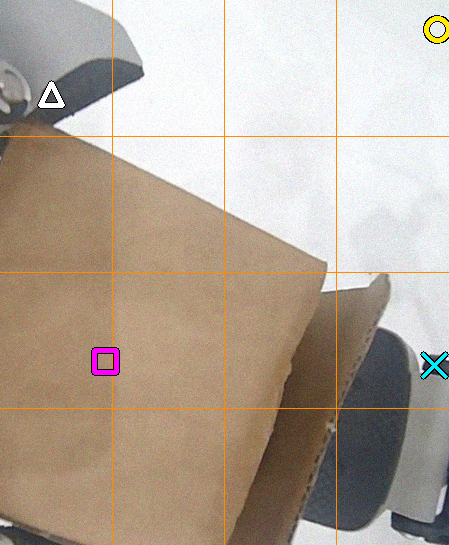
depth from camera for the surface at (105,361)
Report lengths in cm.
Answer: 8.9 cm
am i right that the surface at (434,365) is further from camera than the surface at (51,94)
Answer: Yes
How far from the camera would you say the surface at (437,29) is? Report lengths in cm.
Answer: 29.1 cm
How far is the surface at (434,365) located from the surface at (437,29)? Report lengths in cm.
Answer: 24.4 cm
